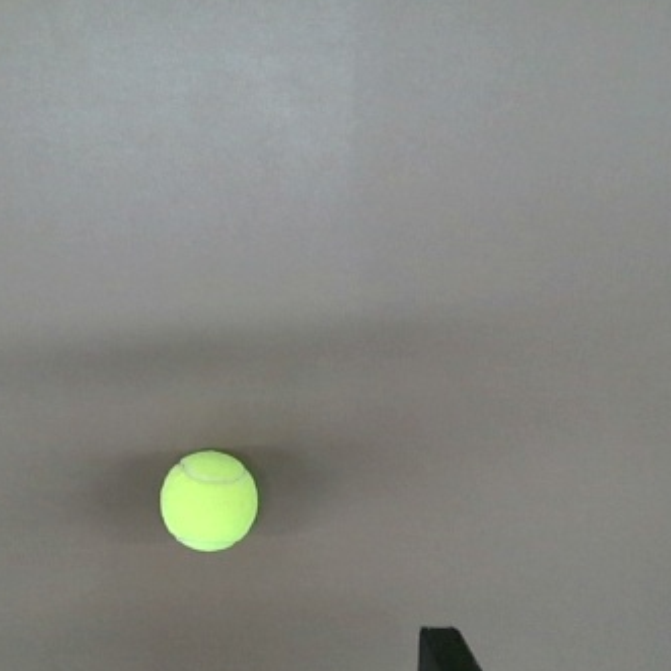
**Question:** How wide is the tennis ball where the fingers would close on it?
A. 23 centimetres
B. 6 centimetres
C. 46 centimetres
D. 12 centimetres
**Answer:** B

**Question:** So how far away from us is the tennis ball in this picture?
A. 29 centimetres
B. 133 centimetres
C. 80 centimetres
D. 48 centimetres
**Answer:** D

